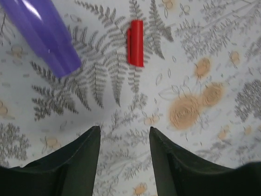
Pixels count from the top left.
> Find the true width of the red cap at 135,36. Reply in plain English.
The breadth of the red cap at 135,36 is about 1.5 centimeters.
